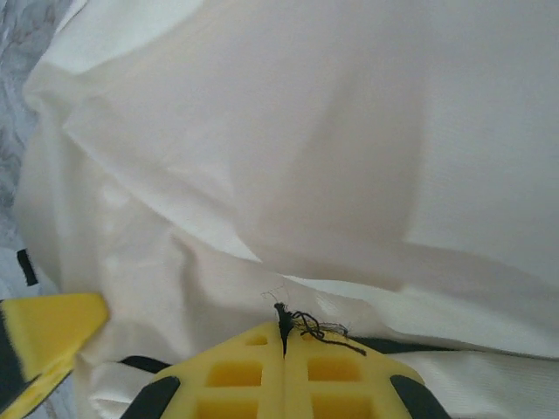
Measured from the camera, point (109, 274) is 165 millimeters away.
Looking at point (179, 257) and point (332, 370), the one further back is point (179, 257).
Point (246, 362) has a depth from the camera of 71 millimeters.
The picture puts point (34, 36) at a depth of 269 millimeters.
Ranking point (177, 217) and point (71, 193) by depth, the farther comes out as point (71, 193).
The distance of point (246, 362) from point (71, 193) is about 160 millimeters.
